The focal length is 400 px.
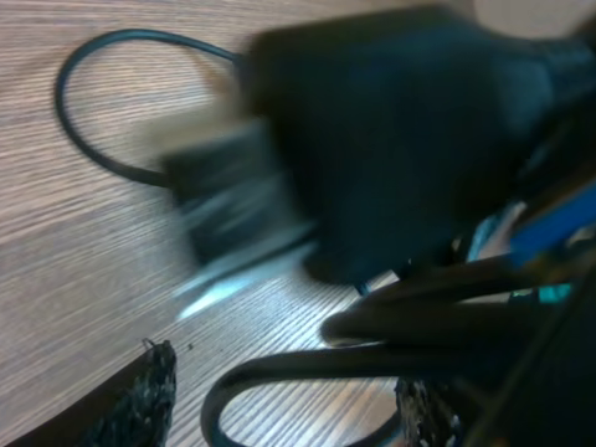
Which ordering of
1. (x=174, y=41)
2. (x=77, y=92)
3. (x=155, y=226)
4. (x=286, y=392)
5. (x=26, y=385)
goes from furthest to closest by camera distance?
(x=286, y=392) → (x=174, y=41) → (x=155, y=226) → (x=77, y=92) → (x=26, y=385)

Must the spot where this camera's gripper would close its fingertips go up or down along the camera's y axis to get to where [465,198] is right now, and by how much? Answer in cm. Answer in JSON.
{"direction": "up", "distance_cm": 3.9}

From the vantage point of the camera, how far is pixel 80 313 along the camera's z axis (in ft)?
0.678

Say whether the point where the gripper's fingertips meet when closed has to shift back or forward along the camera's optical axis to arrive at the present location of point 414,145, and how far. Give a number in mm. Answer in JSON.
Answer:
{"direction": "back", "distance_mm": 24}

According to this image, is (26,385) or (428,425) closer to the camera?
(428,425)

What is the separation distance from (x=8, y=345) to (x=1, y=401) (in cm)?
2.5

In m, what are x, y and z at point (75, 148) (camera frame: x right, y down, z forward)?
(-0.119, -0.040, 0.212)

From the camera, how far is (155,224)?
243mm

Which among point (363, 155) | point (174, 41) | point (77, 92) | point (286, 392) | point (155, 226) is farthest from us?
point (286, 392)

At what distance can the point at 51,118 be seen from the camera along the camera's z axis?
0.204 metres

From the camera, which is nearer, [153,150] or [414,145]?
[414,145]

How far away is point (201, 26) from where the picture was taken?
0.281 m

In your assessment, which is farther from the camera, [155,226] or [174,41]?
[174,41]

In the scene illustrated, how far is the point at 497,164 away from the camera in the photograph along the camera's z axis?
7.4 cm

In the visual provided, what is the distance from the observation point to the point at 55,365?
0.643 feet

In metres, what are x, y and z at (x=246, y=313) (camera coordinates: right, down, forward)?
(-0.037, 0.065, 0.289)

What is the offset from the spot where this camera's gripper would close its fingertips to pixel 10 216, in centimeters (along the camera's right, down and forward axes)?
(-13.4, -3.7, 9.2)

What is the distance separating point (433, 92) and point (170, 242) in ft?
0.688

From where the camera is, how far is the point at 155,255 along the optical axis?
0.241 m

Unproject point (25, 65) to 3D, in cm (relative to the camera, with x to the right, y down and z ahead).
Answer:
(-13.6, -7.9, 19.8)

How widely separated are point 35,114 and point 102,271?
87mm

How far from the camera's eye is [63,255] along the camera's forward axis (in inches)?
7.99

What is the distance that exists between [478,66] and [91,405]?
0.279 feet

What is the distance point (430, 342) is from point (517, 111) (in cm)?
4.5

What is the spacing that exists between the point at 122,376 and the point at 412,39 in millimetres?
80

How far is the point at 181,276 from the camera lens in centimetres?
25.3

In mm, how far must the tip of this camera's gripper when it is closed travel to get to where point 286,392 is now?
238
